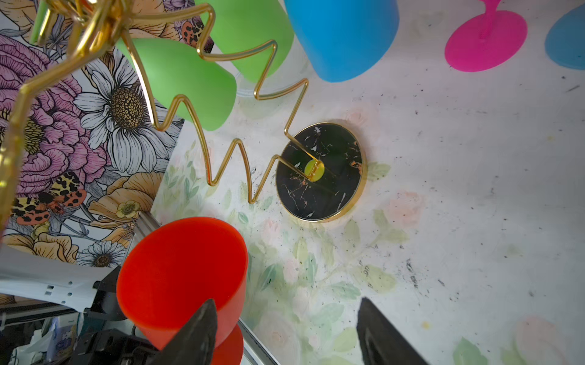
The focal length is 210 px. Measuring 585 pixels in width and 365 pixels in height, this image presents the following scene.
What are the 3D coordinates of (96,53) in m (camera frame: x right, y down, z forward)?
(-0.097, -0.067, 0.105)

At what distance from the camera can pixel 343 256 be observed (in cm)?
29.9

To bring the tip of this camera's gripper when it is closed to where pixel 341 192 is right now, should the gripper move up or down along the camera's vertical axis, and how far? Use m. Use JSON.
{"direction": "up", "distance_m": 0.052}

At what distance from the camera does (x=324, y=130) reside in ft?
1.10

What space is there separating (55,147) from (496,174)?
849 mm

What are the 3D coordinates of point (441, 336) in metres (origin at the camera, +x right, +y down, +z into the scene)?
(0.171, 0.147, 0.225)

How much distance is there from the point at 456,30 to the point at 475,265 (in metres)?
0.28

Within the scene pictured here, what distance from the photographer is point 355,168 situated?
0.29 m

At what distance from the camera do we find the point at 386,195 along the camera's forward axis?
0.28 metres

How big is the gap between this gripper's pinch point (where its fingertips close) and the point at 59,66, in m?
0.15

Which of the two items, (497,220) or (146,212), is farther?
(146,212)

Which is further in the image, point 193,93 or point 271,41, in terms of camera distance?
point 193,93

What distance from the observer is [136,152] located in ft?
2.06

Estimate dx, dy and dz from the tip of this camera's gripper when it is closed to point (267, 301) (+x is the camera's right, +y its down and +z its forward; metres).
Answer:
(-0.032, 0.125, 0.260)

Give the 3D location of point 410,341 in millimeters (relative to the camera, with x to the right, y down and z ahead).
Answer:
(145, 162, 238)

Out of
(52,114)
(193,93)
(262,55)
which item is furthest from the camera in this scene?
(52,114)

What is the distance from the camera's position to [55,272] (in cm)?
34.8

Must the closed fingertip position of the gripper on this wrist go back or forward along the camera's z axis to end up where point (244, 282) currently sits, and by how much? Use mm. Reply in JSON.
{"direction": "forward", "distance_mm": 48}

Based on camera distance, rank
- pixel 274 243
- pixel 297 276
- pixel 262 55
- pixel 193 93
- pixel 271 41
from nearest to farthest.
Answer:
pixel 271 41
pixel 262 55
pixel 193 93
pixel 297 276
pixel 274 243

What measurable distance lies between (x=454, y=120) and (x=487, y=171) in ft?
0.23

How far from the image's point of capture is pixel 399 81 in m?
0.30

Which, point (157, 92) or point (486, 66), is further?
point (486, 66)

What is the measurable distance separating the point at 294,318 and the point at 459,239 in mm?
245

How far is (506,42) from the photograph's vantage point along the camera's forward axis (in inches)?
9.58

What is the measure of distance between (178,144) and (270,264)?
1.586ft

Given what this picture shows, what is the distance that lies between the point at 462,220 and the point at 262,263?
11.70 inches

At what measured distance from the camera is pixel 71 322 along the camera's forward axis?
27.88 inches
